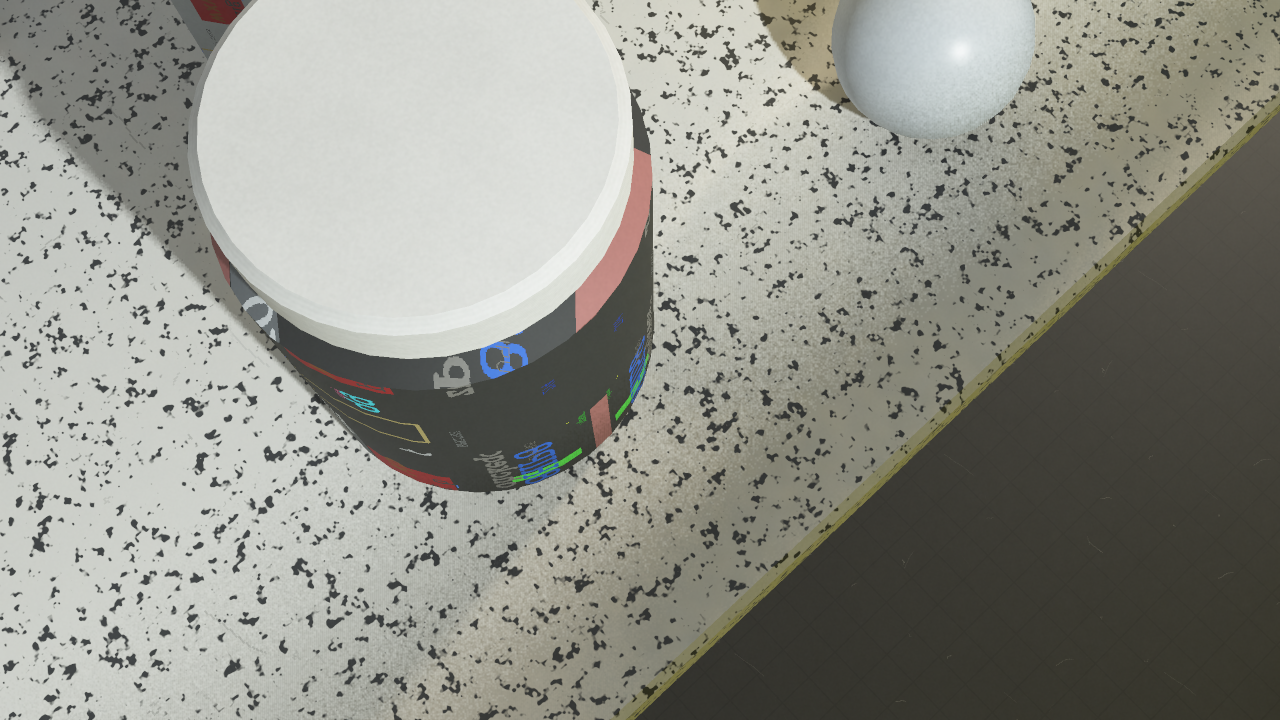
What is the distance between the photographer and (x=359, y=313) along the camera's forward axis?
0.639 feet

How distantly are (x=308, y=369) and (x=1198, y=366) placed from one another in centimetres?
86.7

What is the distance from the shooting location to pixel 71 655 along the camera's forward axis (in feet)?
0.93

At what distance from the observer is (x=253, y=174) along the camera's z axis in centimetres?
20.1

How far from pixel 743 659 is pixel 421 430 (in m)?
0.71

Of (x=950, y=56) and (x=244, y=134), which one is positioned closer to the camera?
(x=244, y=134)

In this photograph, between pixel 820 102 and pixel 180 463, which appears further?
pixel 820 102

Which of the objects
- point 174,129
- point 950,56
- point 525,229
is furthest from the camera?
point 174,129

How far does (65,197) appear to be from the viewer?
0.31 meters

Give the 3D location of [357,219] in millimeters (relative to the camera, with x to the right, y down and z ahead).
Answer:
(-41, -20, 199)

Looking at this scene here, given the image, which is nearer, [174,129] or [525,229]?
[525,229]

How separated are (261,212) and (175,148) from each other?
130 mm

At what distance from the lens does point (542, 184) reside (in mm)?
200

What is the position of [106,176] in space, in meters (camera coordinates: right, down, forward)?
(-0.121, -0.042, 0.314)

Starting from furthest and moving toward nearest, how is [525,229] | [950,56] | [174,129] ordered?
[174,129], [950,56], [525,229]

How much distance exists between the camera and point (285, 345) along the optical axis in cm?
21.4

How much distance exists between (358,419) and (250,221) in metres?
0.06

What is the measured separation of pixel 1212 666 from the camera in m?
0.91

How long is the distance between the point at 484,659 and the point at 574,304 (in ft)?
0.33

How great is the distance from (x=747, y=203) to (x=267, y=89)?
0.13 meters

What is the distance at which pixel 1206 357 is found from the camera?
0.97m

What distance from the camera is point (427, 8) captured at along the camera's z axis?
8.23 inches

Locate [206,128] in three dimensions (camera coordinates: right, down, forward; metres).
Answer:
(-0.064, -0.034, 0.204)
